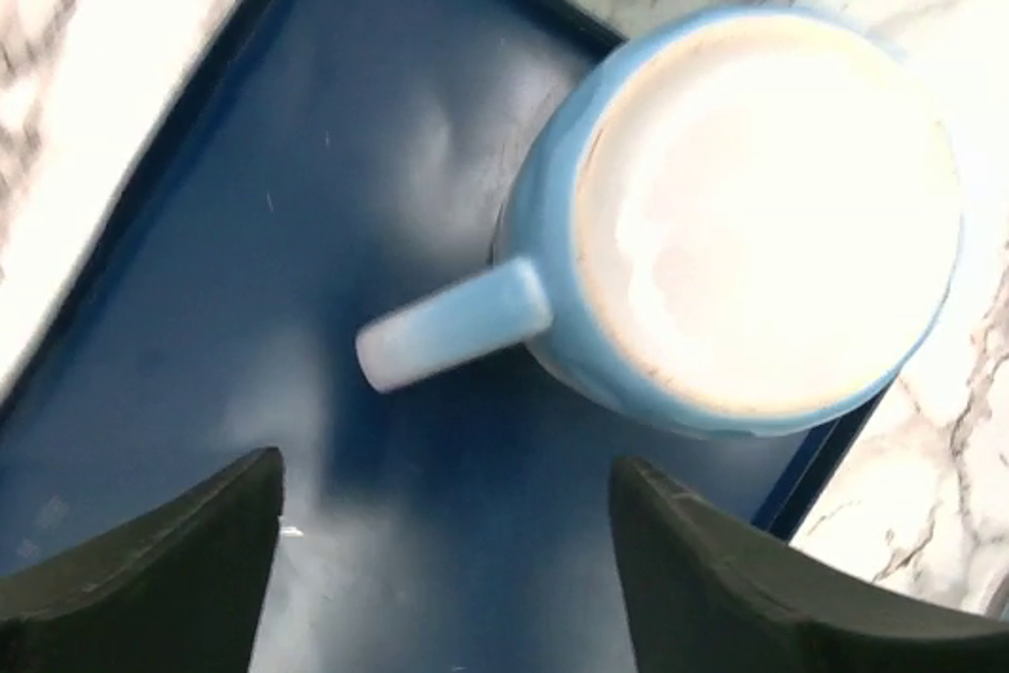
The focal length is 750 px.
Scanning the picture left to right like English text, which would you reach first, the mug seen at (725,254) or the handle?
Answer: the handle
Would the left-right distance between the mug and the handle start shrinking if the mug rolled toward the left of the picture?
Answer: yes
